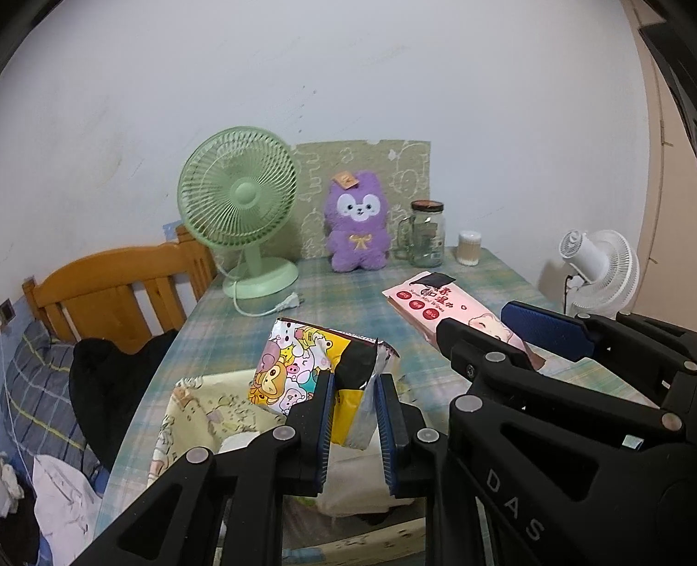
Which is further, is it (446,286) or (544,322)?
(446,286)

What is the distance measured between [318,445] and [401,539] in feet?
0.302

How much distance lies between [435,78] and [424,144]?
0.182m

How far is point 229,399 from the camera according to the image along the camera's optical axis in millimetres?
215

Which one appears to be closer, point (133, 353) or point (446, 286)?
point (446, 286)

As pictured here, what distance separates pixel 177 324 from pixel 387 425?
0.822 meters

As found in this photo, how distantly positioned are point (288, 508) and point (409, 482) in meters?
0.187

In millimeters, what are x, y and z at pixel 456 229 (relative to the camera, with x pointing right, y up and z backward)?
(286, 146, -711)

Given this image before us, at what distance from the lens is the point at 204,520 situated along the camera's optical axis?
42 mm

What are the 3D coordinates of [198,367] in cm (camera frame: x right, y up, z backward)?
(-22.2, -12.1, -36.3)

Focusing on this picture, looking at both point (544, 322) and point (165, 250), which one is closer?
point (544, 322)

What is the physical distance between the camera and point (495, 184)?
0.663 metres

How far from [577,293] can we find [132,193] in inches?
50.31

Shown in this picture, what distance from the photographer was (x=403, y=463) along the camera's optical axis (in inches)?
2.50

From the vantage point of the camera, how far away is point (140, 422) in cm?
26.1

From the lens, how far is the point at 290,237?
0.681 m

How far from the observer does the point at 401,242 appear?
2.249 feet

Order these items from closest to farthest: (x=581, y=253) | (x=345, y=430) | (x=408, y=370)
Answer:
1. (x=345, y=430)
2. (x=408, y=370)
3. (x=581, y=253)

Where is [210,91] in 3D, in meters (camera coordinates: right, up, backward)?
(-0.318, 0.453, -0.491)

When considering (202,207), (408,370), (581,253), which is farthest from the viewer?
(581,253)

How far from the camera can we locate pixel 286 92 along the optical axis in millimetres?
524

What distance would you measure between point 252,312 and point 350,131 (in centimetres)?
44.6

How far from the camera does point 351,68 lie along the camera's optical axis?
511 millimetres
